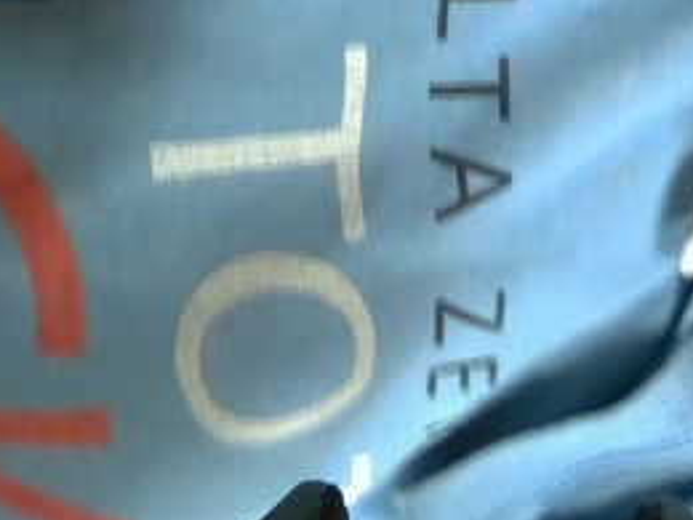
**Question:** Guess how far the surface at <499, 441> is from the lens. Reply in plain English.
**Answer:** Judging by eye, the surface at <499, 441> is 7in from the camera.

**Question:** Which is the more faraway one, the surface at <595, 249> or the surface at <630, 468>? Reply in plain English.
**Answer:** Given the surface at <595, 249> and the surface at <630, 468>, the farther one from the lens is the surface at <630, 468>.

**Question:** 3in — is the surface at <649, 118> closer than that to the camera? (Y/N)
**Answer:** N.

**Question:** How far off is the surface at <630, 468> from the surface at <649, 118>? Reply in plain English.
**Answer:** A straight line from the surface at <649, 118> to the surface at <630, 468> would be 3in long.

